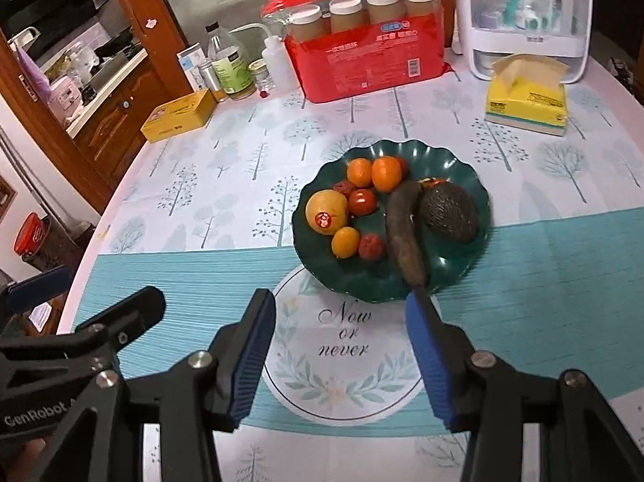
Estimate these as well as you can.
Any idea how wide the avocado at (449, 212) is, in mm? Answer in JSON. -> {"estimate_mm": 74}
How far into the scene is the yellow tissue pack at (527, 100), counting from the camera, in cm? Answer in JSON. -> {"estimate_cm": 41.9}
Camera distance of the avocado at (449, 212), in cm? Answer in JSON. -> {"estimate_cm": 33.6}
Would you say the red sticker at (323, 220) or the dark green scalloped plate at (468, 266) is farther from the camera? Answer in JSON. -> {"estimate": "red sticker"}
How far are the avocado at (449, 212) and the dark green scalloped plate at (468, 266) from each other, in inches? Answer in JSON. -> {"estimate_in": 2.4}
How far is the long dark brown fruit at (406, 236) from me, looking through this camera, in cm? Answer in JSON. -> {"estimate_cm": 34.5}
